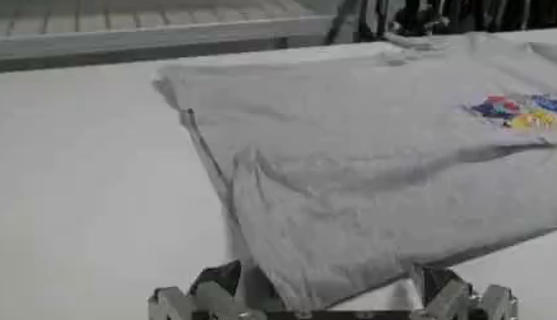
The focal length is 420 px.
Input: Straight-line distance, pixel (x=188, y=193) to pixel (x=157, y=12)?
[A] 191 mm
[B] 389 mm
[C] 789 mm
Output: C
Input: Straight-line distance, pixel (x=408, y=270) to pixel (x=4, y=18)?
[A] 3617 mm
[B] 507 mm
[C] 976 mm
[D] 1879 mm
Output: C
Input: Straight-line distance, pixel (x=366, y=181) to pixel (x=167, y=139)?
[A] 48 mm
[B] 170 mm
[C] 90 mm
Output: B
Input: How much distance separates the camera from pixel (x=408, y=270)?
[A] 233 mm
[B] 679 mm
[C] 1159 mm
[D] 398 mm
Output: A
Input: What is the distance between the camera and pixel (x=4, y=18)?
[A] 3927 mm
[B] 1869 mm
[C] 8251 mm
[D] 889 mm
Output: D
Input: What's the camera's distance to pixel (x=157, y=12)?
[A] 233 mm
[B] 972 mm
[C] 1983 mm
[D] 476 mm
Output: B
